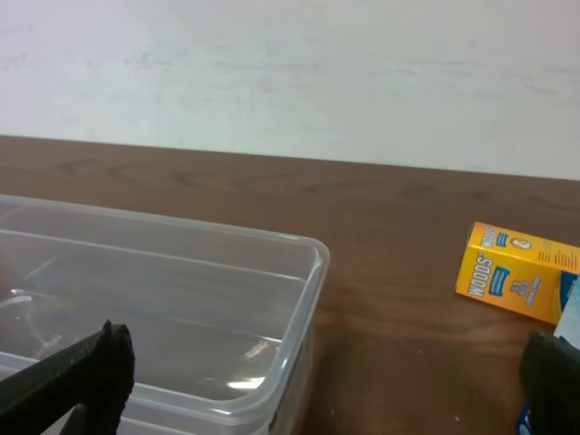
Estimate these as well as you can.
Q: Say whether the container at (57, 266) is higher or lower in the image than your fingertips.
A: Higher.
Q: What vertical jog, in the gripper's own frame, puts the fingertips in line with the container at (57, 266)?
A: Down by 103 mm.
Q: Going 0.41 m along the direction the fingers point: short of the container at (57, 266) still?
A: No.
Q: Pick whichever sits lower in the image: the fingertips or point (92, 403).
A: Point (92, 403).
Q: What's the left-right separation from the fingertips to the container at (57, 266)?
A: Left by 227 mm.
